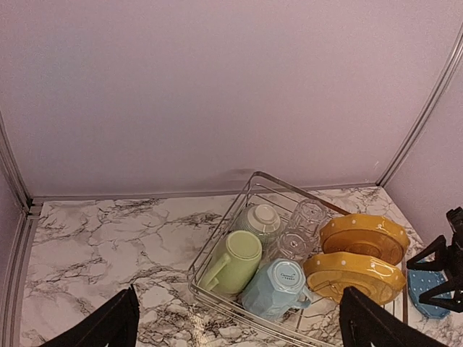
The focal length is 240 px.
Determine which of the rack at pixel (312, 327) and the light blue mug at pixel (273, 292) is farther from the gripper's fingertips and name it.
rack

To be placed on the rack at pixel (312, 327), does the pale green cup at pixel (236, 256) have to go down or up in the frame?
down

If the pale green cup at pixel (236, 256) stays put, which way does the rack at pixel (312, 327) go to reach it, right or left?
left

